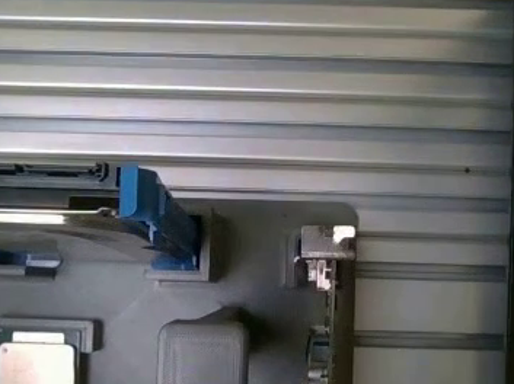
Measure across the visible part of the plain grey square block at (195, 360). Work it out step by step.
Real size: about 2.8 cm
Edge pixels: (157, 360), (246, 360)
Size in the image = 246 - 157 = 89 px
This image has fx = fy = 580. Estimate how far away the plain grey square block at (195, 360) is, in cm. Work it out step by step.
Distance = focal length * real size / size in the image = 580 * 2.8 / 89 = 18.2 cm
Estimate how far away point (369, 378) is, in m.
0.325
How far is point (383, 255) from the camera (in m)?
0.328
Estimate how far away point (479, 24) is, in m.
0.332
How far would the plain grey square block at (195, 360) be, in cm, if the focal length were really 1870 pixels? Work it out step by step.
Distance = focal length * real size / size in the image = 1870 * 2.8 / 89 = 58.8 cm
